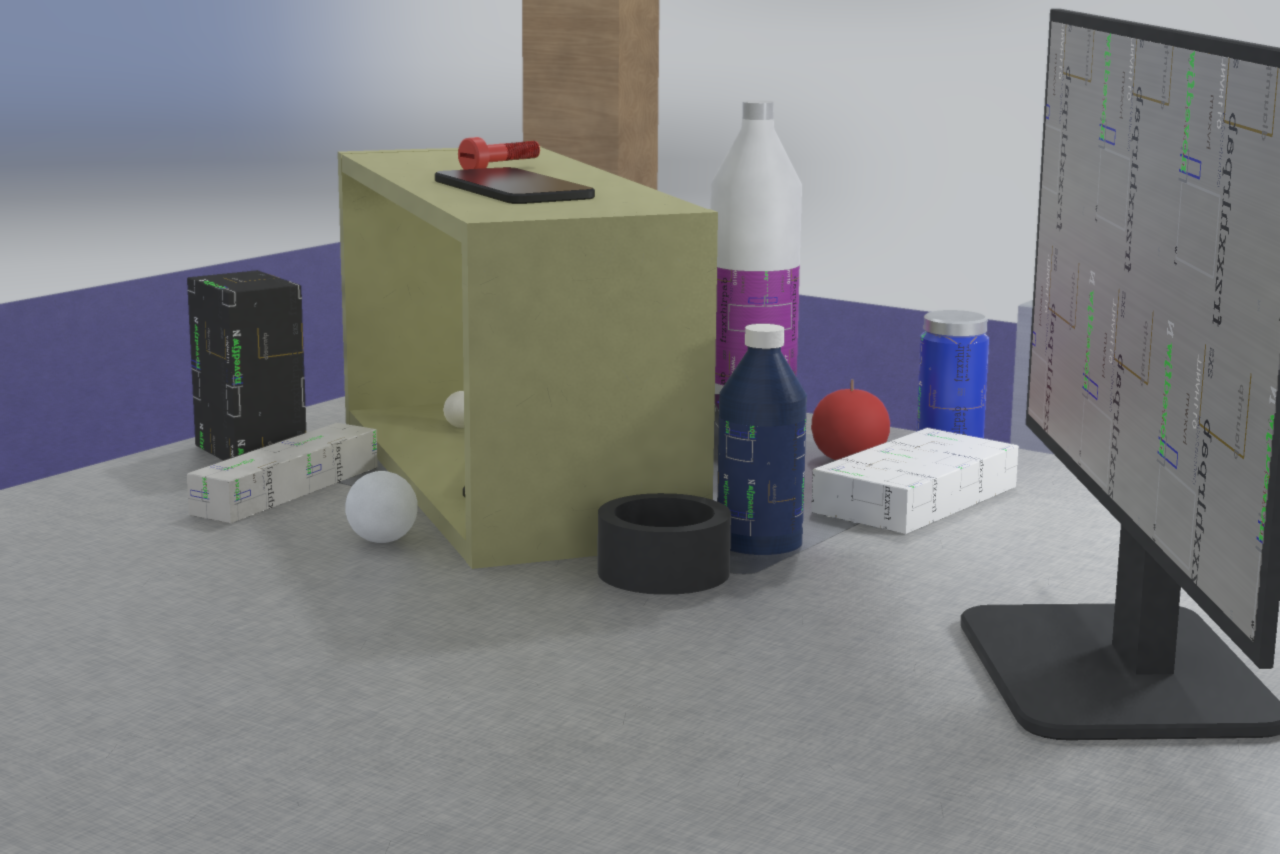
**How far is it from the box near [281, 472] over to pixel [281, 738] (m)? Roughly is fine.**
0.5 m

**Could you work out the distance between pixel [735, 523] and the bottle near [756, 240] (m)? Roughly is fine.**
0.4 m

**Work out which of the ball near [381, 507] and the bottle near [756, 240] is closer to the camera.**
The ball

**What distance separates the box near [281, 472] from the camera (m)? Roughly is fine.**
1.7 m

**how far is the ball near [381, 507] from pixel [592, 172] in real life
Give it in m. Roughly is fine.**
0.4 m

